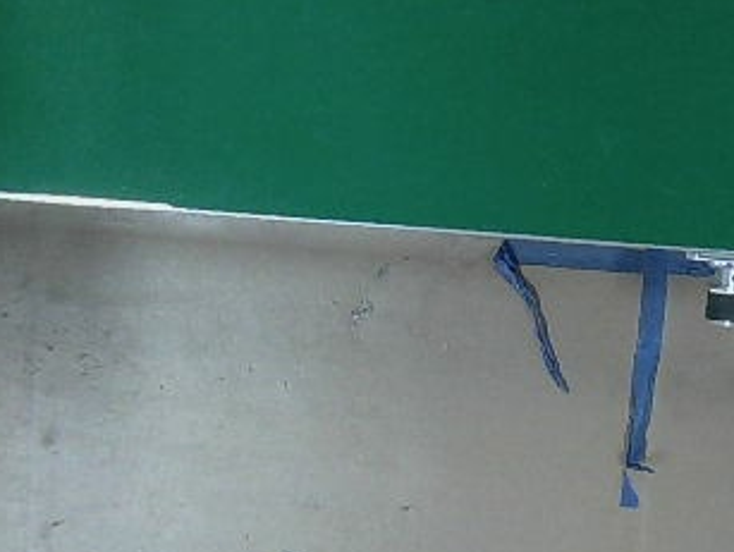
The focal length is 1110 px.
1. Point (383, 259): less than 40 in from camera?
Yes.
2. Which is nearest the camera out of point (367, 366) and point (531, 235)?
point (531, 235)
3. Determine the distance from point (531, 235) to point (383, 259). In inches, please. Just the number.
3.7
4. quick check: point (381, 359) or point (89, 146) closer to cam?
point (89, 146)
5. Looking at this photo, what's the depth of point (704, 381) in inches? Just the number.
17.3
